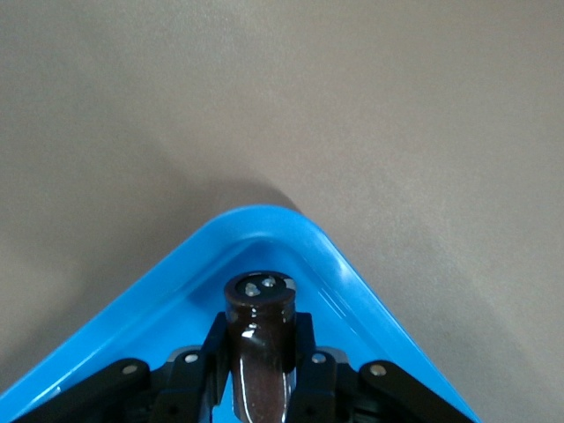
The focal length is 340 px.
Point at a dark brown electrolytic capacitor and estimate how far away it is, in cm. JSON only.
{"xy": [260, 321], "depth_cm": 12.7}
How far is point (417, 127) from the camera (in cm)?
16.3
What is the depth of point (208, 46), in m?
0.15
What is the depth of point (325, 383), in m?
0.10
